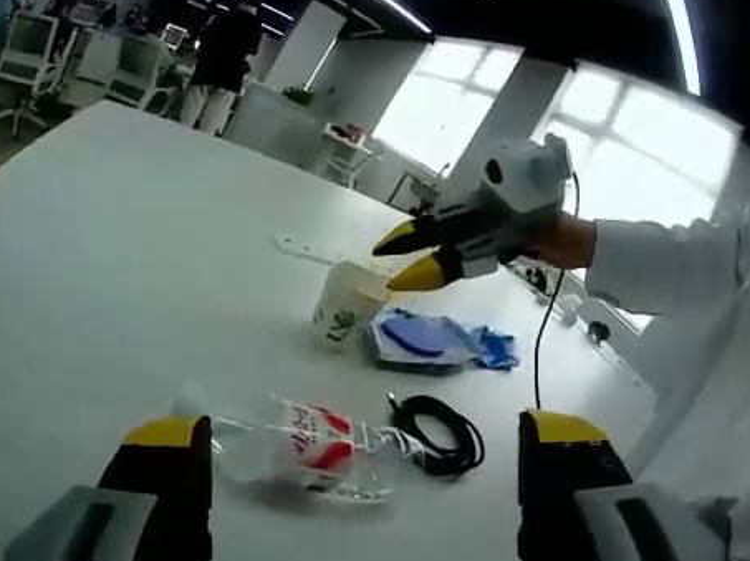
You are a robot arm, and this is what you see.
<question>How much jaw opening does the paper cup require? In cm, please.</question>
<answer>5.6</answer>
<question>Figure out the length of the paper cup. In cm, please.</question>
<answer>9.5</answer>
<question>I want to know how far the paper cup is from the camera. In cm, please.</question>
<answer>33.9</answer>
